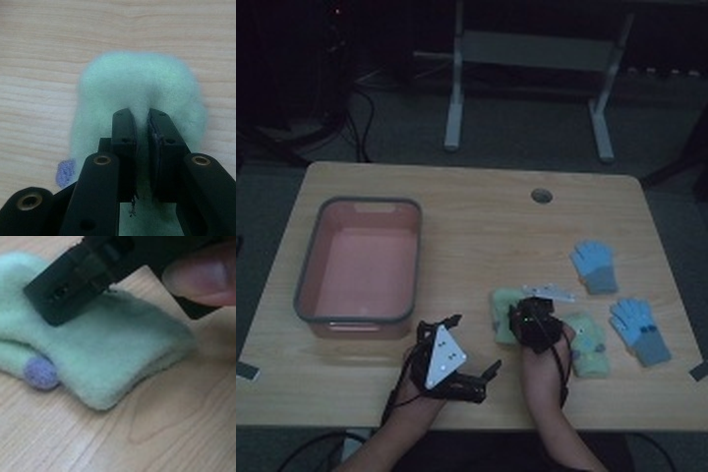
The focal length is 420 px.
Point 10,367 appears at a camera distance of 18.9 centimeters.
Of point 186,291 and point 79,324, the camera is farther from point 79,324.
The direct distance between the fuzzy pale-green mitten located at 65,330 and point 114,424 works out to 4.6 centimeters.
